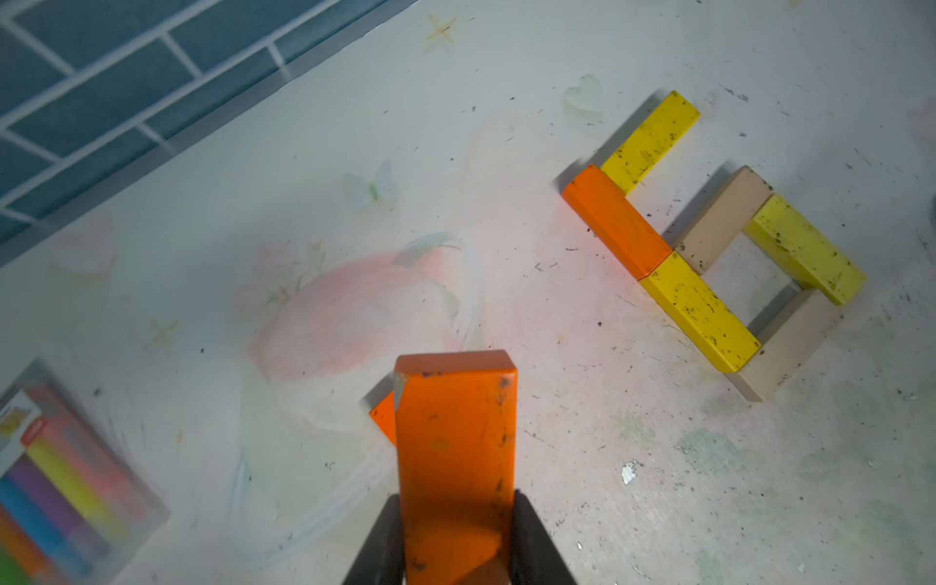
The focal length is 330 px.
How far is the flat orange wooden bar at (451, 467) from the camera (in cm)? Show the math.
True size: about 2.8 cm
Endpoints: (398, 467), (515, 467)
Size in pixels = 515 - 398 = 117 px
Distance from the camera = focal length * true size / size in pixels = 330 * 2.8 / 117 = 7.9 cm
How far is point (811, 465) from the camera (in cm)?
24.4
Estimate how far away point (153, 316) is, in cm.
25.1
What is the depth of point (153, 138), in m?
0.26
